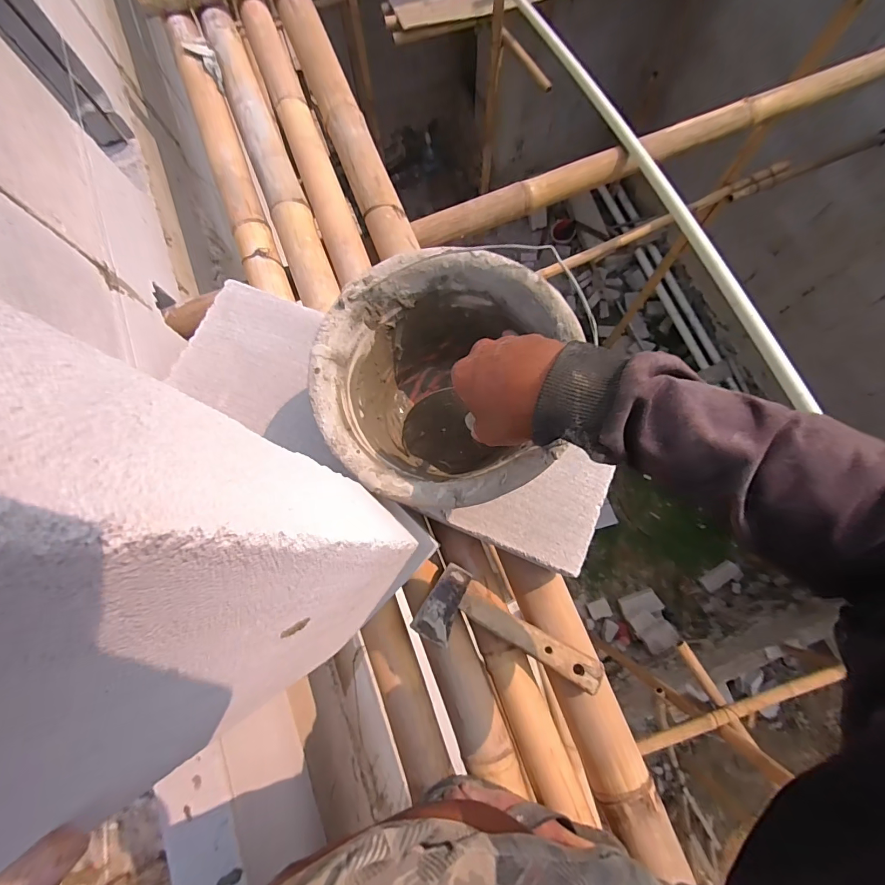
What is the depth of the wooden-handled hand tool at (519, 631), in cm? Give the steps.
Edge pixels: (434, 584), (597, 692)
Real size across the view ~ 25.0 cm
Size in pixels = sqrt((597 - 434)**2 + (692 - 584)**2) = 196 px
Focal length ~ 420 px
Depth = focal length * real size / size in pixels = 420 * 25.0 / 196 = 53.6 cm
